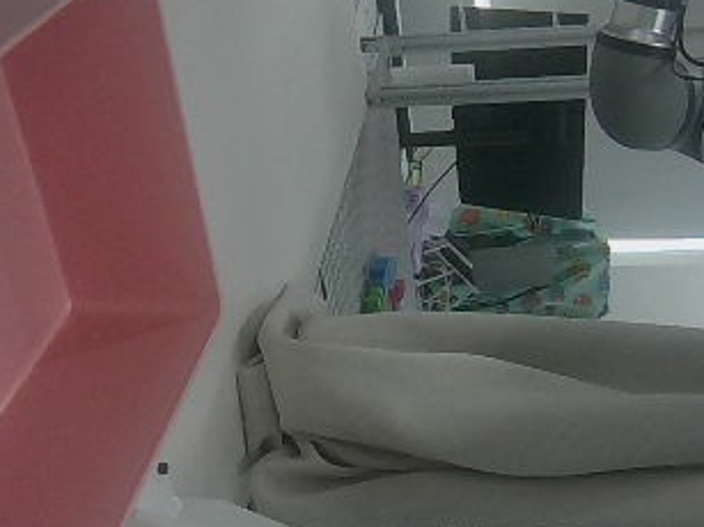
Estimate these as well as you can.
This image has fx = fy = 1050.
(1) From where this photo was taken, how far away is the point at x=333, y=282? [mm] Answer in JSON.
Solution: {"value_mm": 1523}
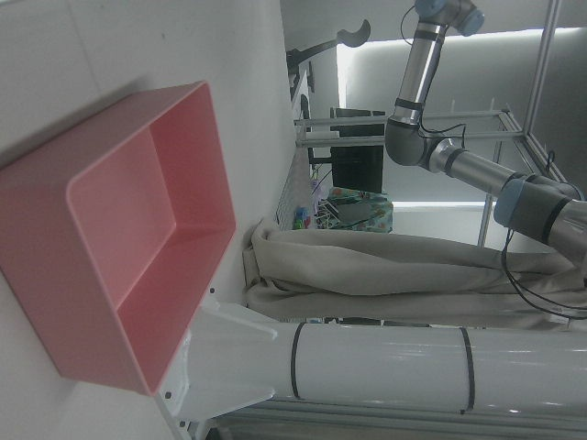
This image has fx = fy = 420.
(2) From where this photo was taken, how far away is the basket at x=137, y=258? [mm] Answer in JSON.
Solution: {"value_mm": 577}
